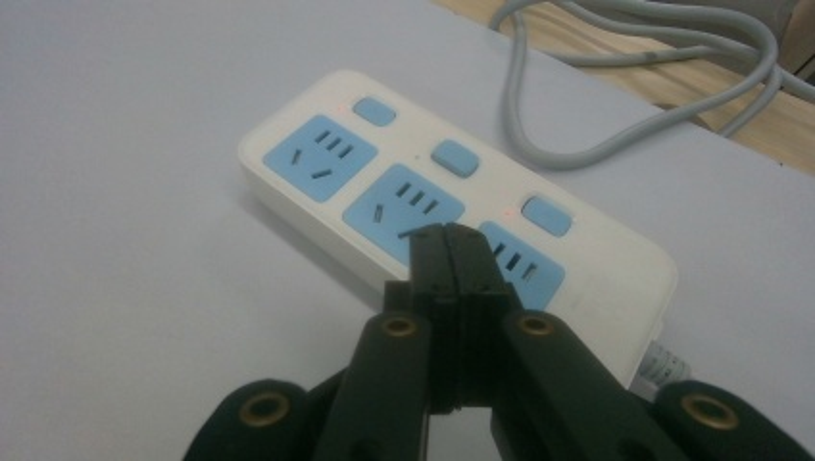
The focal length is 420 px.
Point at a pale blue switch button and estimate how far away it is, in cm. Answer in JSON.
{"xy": [450, 156], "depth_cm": 16.6}
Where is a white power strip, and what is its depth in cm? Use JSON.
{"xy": [366, 169], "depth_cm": 16.4}
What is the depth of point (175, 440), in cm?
13.9
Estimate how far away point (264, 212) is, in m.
0.187
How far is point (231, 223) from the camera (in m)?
0.183
